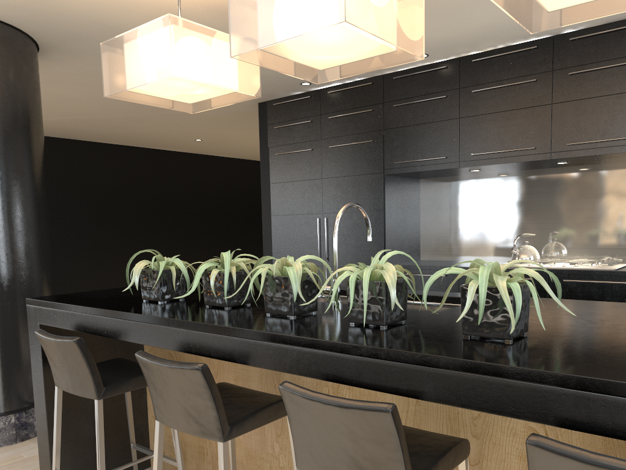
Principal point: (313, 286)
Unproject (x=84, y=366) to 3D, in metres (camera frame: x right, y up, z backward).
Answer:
(-0.96, -0.34, -2.26)

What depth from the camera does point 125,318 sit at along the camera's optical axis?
2.17 m

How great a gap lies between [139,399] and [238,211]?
7.51 metres

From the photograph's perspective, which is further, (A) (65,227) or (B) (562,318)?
(A) (65,227)

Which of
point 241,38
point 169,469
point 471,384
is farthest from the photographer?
point 169,469

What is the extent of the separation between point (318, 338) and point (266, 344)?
0.68 feet

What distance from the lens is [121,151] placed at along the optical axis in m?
8.35

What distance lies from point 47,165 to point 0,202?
4.51m

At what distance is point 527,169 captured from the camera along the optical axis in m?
4.76

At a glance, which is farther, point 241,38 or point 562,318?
point 241,38

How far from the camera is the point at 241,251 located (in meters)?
10.4

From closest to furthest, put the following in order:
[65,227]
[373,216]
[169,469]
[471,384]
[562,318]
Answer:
1. [471,384]
2. [562,318]
3. [169,469]
4. [373,216]
5. [65,227]

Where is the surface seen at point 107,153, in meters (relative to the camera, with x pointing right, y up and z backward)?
(-3.11, 2.01, -8.18)

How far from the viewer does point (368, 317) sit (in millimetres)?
1719

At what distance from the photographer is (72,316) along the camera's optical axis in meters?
2.43

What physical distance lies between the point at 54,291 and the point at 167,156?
5478mm

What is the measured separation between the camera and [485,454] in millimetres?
1877

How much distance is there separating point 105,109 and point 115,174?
249cm

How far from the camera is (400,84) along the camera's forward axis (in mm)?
4709

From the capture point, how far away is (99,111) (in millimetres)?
6017

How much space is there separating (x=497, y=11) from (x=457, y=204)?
2.02m

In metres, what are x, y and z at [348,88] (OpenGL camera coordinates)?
(0.33, 1.84, -5.02)
